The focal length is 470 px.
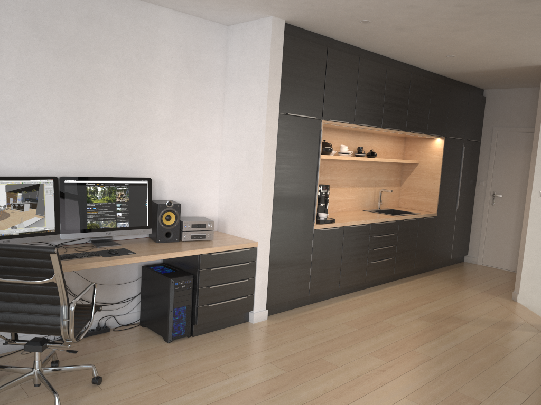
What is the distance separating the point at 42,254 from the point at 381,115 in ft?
12.8

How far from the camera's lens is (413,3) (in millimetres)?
3415

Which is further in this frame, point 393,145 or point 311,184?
point 393,145

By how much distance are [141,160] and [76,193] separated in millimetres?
652

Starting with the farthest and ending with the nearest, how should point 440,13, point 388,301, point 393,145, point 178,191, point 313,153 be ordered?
point 393,145 → point 388,301 → point 313,153 → point 178,191 → point 440,13

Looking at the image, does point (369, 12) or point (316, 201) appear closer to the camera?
point (369, 12)

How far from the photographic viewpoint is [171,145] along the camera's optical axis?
13.5ft

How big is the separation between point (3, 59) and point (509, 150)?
6548mm

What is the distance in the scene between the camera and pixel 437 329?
14.4 feet

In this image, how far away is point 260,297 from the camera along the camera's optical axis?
169 inches

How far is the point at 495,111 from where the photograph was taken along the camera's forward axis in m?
7.07

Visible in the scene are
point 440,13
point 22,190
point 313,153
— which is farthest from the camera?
point 313,153

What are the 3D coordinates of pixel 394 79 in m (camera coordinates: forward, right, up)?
(5.36, 1.42, 1.41)

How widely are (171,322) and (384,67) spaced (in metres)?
3.52

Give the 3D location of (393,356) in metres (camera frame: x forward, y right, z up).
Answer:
(3.74, 0.98, -1.23)

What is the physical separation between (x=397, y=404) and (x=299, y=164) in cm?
225

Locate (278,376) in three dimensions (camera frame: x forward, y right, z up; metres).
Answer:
(3.29, 0.06, -1.22)

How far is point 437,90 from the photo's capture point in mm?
6088

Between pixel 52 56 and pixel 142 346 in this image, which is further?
pixel 142 346

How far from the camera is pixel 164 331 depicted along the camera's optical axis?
12.3ft

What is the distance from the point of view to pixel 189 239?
158 inches

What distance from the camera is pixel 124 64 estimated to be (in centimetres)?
373

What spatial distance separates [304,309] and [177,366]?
171 centimetres
